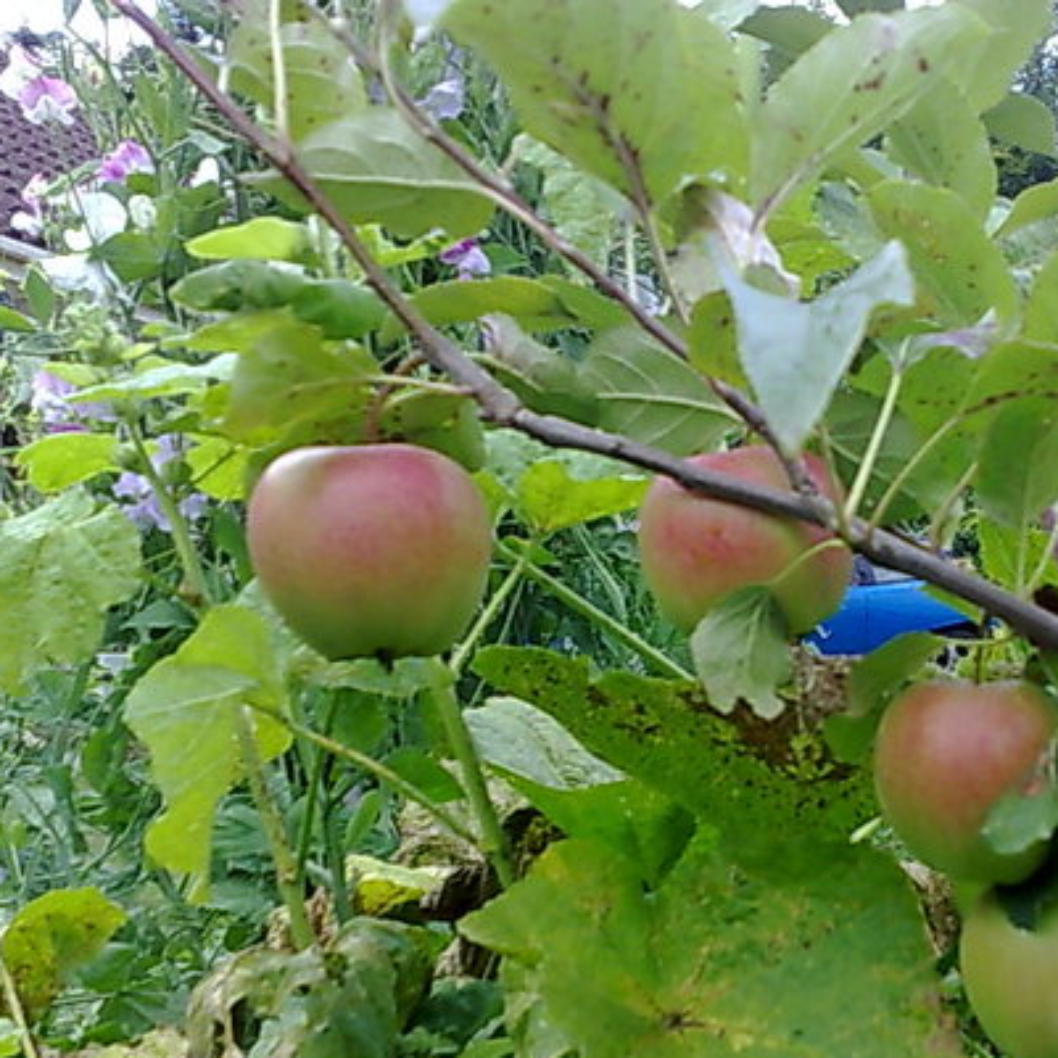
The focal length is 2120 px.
| required jaw opening for the apple at 370,547 (cm) | 7.3 |
| lens-to-green leaf at 742,1056 distance (cm) | 65.8 |
